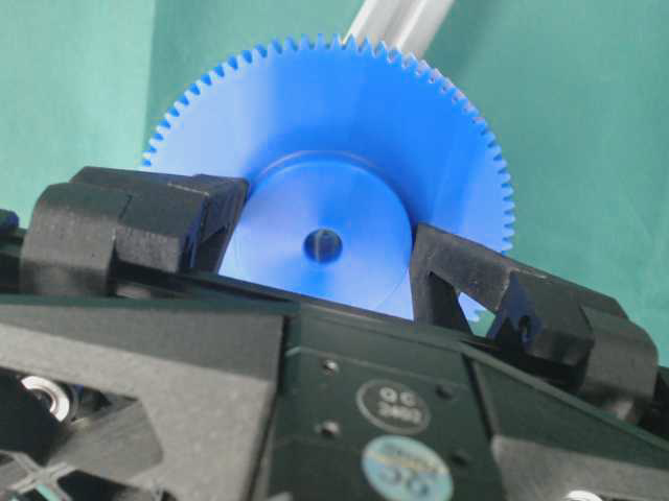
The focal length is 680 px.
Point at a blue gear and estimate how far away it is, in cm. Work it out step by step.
Position in the image: (356, 145)
Opposite edges: (246, 51), (407, 272)
Apparent size = √((407 − 246)² + (272 − 51)²) = 273 px
Real size ≈ 7.0 cm
Distance = focal length × real size / apparent size = 680 × 7.0 / 273 = 17.4 cm
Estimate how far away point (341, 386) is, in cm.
8.7
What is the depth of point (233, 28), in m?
0.26
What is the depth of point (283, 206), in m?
0.18
